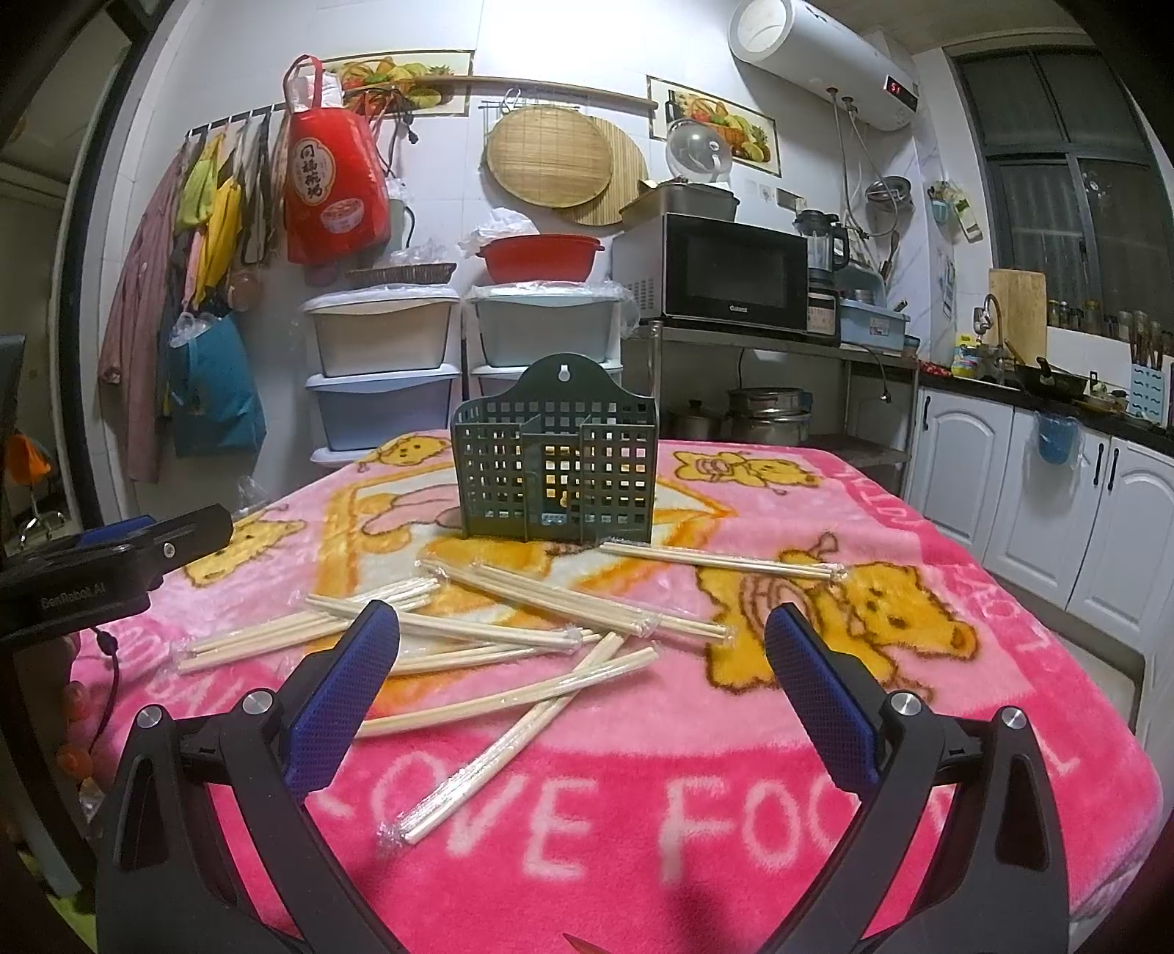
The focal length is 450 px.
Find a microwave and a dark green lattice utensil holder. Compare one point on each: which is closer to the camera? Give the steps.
Microwave: at (727, 271), depth ≈ 95.6 cm
Dark green lattice utensil holder: at (556, 470), depth ≈ 38.2 cm
Comparison: 38.2 < 95.6
Answer: dark green lattice utensil holder
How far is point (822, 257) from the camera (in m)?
1.118
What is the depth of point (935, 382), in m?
1.264
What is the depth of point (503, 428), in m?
0.372
